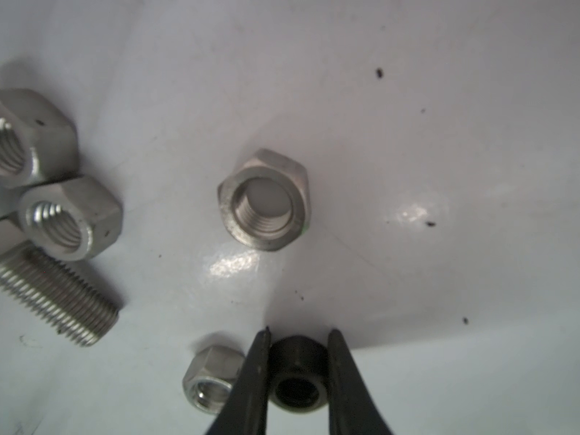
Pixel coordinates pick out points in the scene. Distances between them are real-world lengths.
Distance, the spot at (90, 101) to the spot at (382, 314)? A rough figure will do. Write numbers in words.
eleven centimetres

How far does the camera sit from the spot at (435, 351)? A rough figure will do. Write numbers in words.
nine centimetres

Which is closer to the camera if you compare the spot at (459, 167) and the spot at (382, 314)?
the spot at (459, 167)

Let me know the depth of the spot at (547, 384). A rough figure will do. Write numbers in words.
nine centimetres

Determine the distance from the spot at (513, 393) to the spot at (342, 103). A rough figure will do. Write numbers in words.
twelve centimetres

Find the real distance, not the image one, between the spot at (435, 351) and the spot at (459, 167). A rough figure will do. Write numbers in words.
seven centimetres

